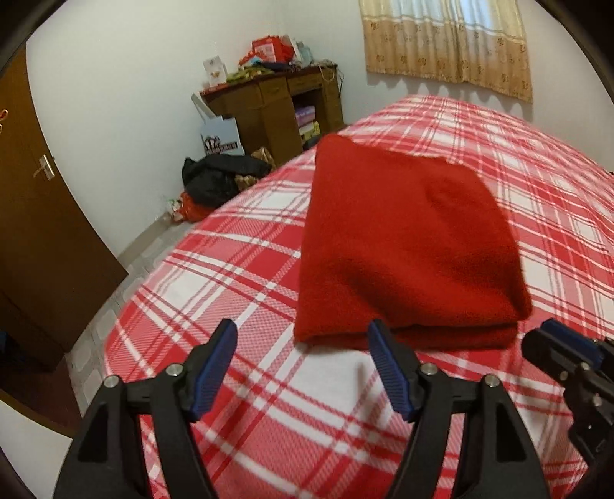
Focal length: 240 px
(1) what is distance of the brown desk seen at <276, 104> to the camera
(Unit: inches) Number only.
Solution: 50.2
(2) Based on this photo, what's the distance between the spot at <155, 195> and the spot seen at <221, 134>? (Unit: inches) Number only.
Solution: 24.6
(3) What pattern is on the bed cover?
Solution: The bed cover has a red and white plaid pattern.
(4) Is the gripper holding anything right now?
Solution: No, the gripper fingers are open and don't appear to be holding anything.
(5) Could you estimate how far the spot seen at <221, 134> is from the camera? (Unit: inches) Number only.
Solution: 55.8
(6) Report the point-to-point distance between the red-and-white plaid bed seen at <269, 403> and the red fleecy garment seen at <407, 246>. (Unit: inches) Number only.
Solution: 5.3
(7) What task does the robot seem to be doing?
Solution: It seems to be folding a red piece of cloth on a bed.
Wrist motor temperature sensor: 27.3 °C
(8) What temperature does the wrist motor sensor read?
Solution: 27.3 °C
